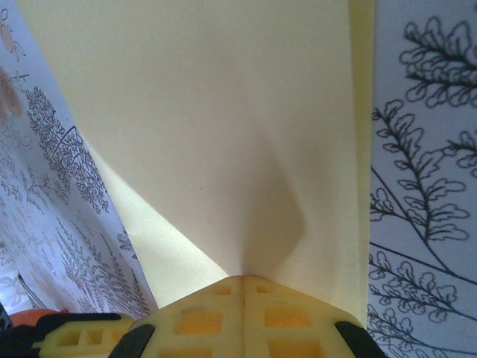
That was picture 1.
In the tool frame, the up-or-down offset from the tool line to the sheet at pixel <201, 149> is 44 millimetres up.
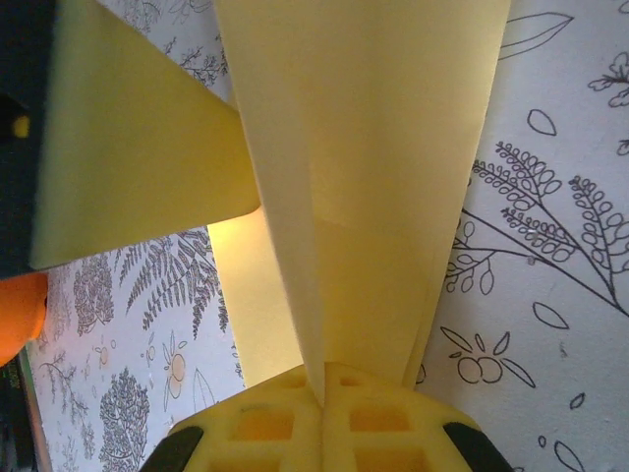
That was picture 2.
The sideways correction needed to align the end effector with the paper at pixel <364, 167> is 11 millimetres to the right.
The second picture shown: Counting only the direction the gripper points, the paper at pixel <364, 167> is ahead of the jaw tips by 27 millimetres.
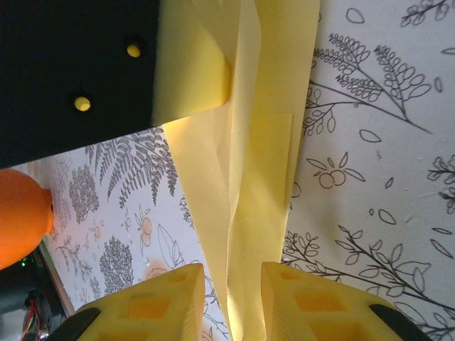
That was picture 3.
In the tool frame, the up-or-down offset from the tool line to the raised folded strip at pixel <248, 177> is 24 millimetres up.
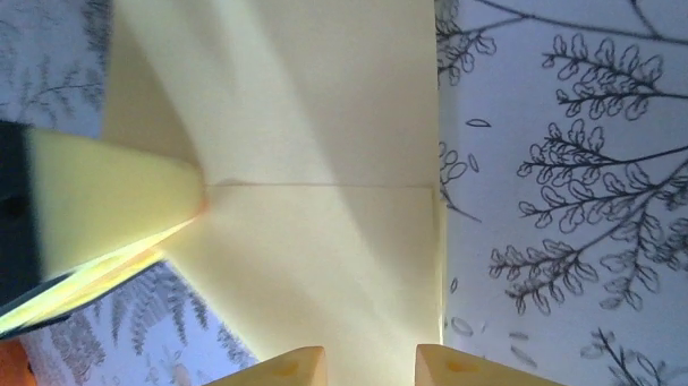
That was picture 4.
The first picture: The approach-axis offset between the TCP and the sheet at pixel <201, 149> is 9 millimetres.
